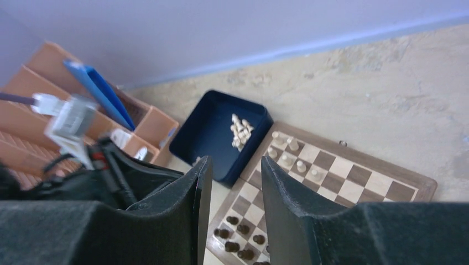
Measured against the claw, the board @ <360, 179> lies right.
